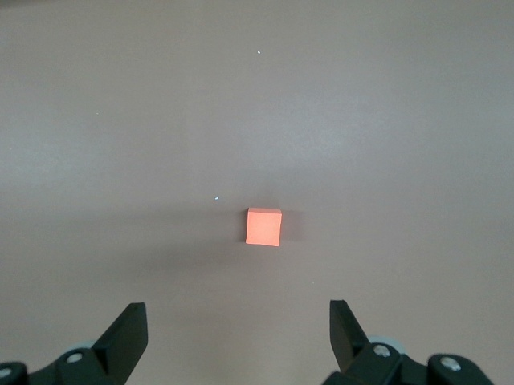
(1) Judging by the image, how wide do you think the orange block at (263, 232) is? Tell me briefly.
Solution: The orange block at (263, 232) measures 59 mm across.
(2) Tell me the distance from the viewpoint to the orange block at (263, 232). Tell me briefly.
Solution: The orange block at (263, 232) lies at roughly 571 mm from the camera.
